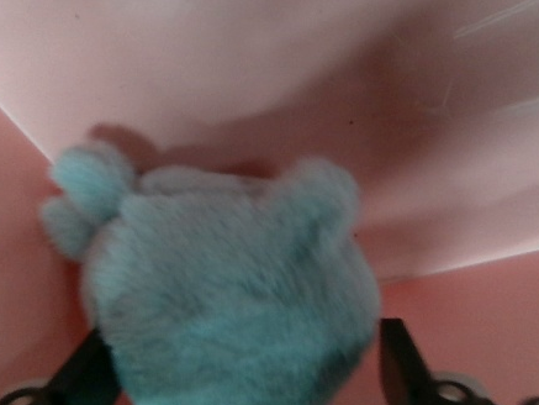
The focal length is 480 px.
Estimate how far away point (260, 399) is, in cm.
13.0
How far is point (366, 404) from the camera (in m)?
0.160
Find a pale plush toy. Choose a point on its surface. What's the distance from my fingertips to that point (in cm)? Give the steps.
Where the fingertips would meet: pixel (251, 331), depth ≈ 16.4 cm
Pale plush toy: pixel (232, 292), depth ≈ 13.1 cm
Forward = object depth - fingertip depth = 13.1 - 16.4 = -3.3 cm
Right of the fingertips ≈ -0.3 cm
Down from the fingertips ≈ -2.3 cm
Straight-line distance = sqrt(forward^2 + right^2 + down^2) = sqrt((-3.3)^2 + (-0.3)^2 + (-2.3)^2) = 4.0 cm
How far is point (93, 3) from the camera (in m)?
0.131
